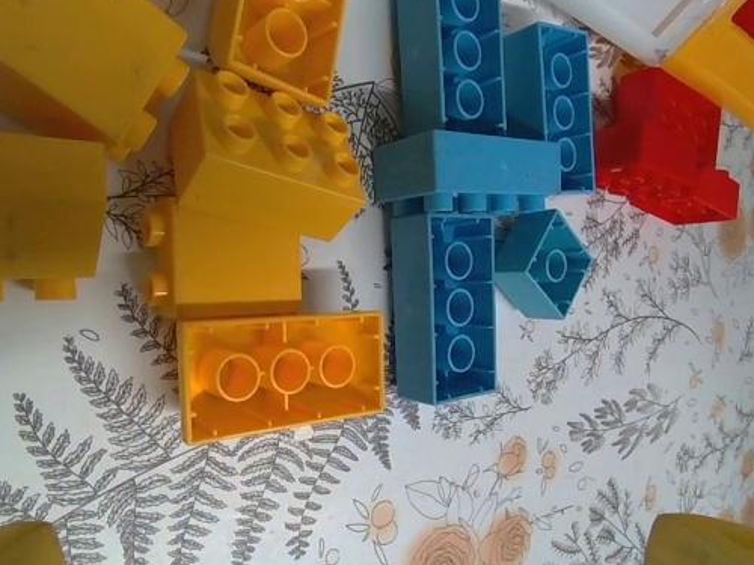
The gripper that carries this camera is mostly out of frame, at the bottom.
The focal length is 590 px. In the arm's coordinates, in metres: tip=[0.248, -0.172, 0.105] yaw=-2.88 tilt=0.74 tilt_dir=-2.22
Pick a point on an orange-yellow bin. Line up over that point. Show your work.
Orange-yellow bin: pixel (745, 80)
Spot straight below the gripper: (165, 444)
Gap right in the picture ≈ 0.271 m
Gap up in the picture ≈ 0.148 m
Picture right, in the arm's axes = (cos(yaw), sin(yaw)) = (cos(-2.88), sin(-2.88)) = (-0.966, -0.259)
Picture up, in the arm's axes = (-sin(yaw), cos(yaw)) = (0.259, -0.966)
Move = gap right × picture right + gap up × picture up = 0.271 × (-0.966, -0.259) + 0.148 × (0.259, -0.966) = (-0.223, -0.213) m
New position = tip + move = (0.248, -0.172) + (-0.223, -0.213) = (0.025, -0.385) m
Distance to move = √((-0.223)² + (-0.213)²) = 0.308 m
Lined up before the move (within 0.02 m)? 0.308 ≥ 0.02, so no
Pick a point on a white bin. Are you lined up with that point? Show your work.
White bin: pixel (609, 5)
Spot straight below the gripper: (165, 444)
Gap right in the picture ≈ 0.162 m
Gap up in the picture ≈ 0.154 m
Picture right, in the arm's axes = (cos(yaw), sin(yaw)) = (cos(-2.88), sin(-2.88)) = (-0.966, -0.259)
Picture up, in the arm's axes = (-sin(yaw), cos(yaw)) = (0.259, -0.966)
Move = gap right × picture right + gap up × picture up = 0.162 × (-0.966, -0.259) + 0.154 × (0.259, -0.966) = (-0.117, -0.191) m
New position = tip + move = (0.248, -0.172) + (-0.117, -0.191) = (0.131, -0.363) m
Distance to move = √((-0.117)² + (-0.191)²) = 0.224 m
Lined up (within 0.02 m)? 0.224 ≥ 0.02, so no
